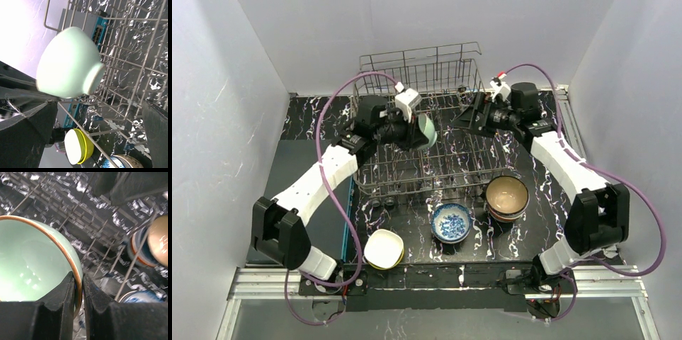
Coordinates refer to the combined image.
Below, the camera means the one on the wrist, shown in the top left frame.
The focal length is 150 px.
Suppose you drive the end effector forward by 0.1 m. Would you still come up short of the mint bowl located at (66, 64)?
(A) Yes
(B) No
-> (B)
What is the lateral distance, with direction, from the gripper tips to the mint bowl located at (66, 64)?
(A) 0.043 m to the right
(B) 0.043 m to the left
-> (B)
